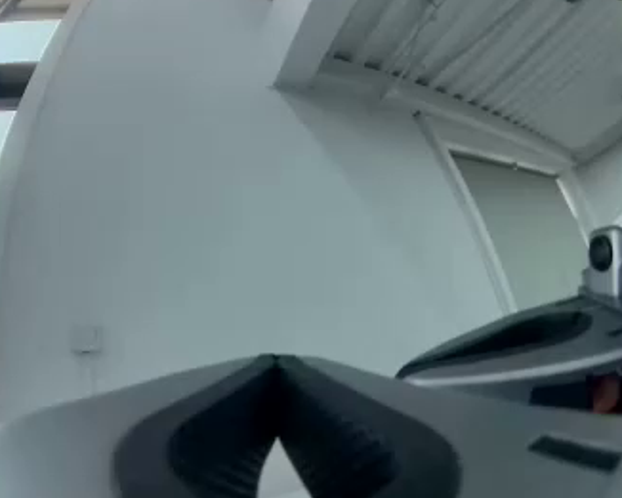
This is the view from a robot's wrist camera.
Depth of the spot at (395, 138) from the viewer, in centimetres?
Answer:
Depth: 166.3 centimetres.
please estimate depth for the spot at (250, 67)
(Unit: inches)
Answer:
It's 53.1 inches away.
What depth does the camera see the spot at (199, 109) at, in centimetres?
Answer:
110.2 centimetres from the camera.
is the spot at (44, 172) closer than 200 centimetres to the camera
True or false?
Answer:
True.
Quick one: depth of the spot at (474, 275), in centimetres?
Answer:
About 149.4 centimetres from the camera.
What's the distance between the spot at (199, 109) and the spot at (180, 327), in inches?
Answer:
It's about 35.8 inches.
